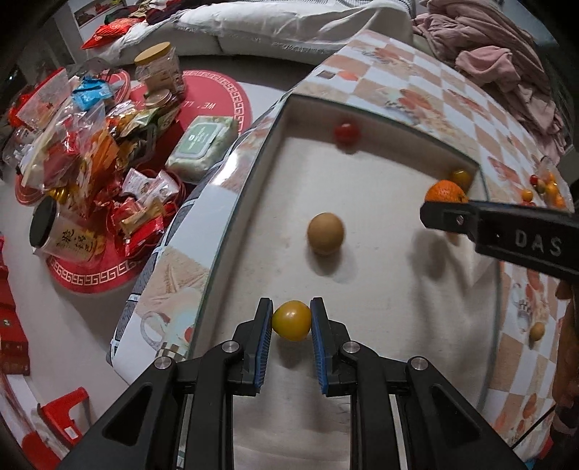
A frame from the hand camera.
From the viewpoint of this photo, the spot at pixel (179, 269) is 0.151 m away.
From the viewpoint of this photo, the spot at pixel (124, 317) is 0.138 m away.
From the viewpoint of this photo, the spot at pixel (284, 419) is 0.116 m away.
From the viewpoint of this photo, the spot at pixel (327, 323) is 0.096 m away.
